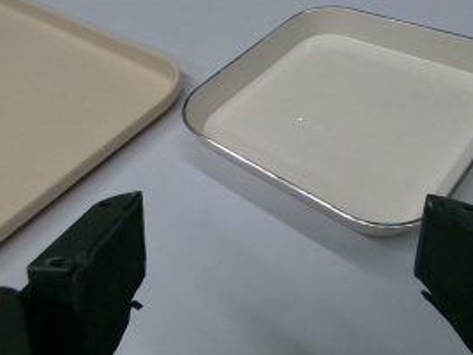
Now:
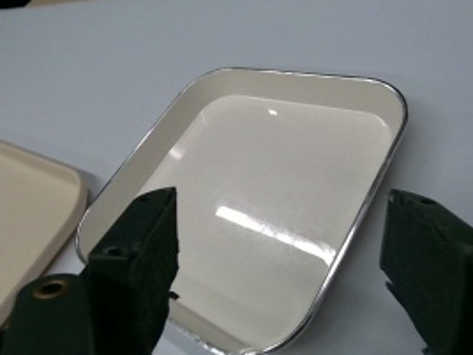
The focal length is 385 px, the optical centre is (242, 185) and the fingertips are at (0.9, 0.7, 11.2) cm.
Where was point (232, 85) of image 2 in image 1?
[340, 24]
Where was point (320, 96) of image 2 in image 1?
[432, 53]
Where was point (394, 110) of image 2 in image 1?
out of view
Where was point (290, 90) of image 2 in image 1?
[401, 42]
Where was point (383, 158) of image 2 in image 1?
out of view
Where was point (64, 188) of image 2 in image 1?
[152, 75]
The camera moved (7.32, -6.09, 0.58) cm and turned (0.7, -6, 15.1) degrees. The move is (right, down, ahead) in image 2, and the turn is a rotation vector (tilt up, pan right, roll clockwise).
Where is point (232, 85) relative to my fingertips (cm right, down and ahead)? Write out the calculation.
In image 1: (340, 24)
Lens distortion: small
Without the rotation = (340, 24) rotated by (-0.7, 6, -15.1) degrees = (337, 0)
Shift in x = 337 - 232 = 105 px
Pixels from centre = 337 - 242 = 95 px
Depth = (focal length * move right - pixels from centre * move ahead) / shift = (385 * 7.32 - 95 * 0.58) / 105 = (2818.2 - 55.1) / 105 = 2763.1 / 105 = 26.3 cm
Right of the camera = (x - centre x) * depth / focal length = (232 - 242) * 26.3 / 385 = -0.7 cm
Down from the camera = (y - centre y) * depth / focal length = (85 - 185) * 26.3 / 385 = -6.8 cm
Offset = (right, down, depth) - fingertips = (-0.7, -6.8, 26.3) - (0.9, 0.7, 11.2) = (-1.6, -7.5, 15.1) cm
Would the fingertips close on that exact spot? no
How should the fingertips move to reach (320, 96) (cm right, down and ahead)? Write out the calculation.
In image 1: (432, 53)
Lens distortion: small
Without the rotation = (432, 53) rotated by (-0.7, 6, -15.1) degrees = (440, -1)
Shift in x = 440 - 320 = 120 px
Pixels from centre = 440 - 242 = 198 px
Depth = (focal length * move right - pixels from centre * move ahead) / shift = (385 * 7.32 - 198 * 0.58) / 120 = (2818.2 - 114.84) / 120 = 2703.36 / 120 = 22.5 cm
Right of the camera = (x - centre x) * depth / focal length = (320 - 242) * 22.5 / 385 = 4.6 cm
Down from the camera = (y - centre y) * depth / focal length = (96 - 185) * 22.5 / 385 = -5.2 cm
Offset = (right, down, depth) - fingertips = (4.6, -5.2, 22.5) - (0.9, 0.7, 11.2) = (3.7, -5.9, 11.3) cm
Would the fingertips close on that exact spot? no
